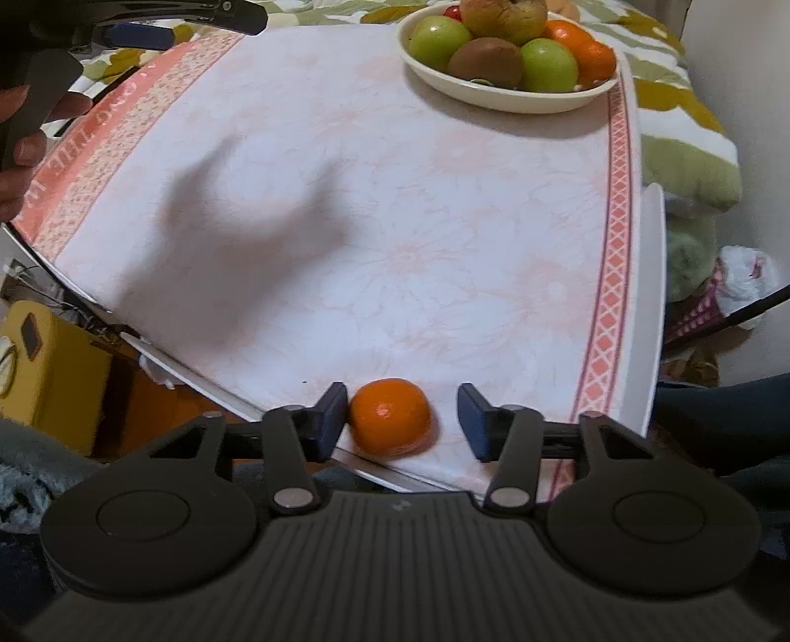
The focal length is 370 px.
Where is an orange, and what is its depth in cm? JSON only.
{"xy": [391, 415], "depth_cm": 12.9}
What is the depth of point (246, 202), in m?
0.24
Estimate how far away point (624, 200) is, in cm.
19.5
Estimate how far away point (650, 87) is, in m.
0.39
